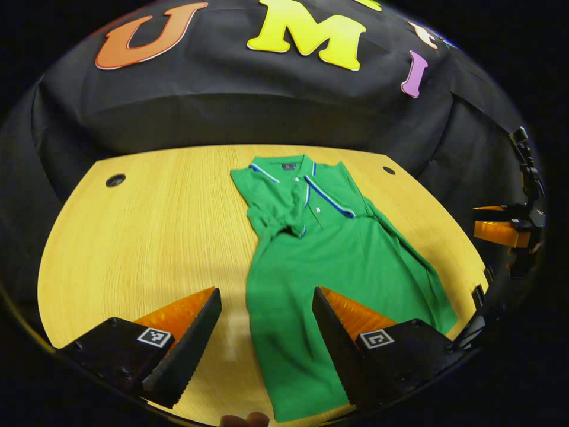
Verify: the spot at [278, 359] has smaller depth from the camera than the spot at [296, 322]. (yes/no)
yes

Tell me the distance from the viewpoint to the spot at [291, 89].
about 409 mm

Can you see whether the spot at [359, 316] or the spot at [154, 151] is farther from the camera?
the spot at [154, 151]

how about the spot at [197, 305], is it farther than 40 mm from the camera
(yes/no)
yes

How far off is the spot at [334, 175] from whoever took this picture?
about 446 mm

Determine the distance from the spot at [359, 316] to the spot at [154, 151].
about 593 mm

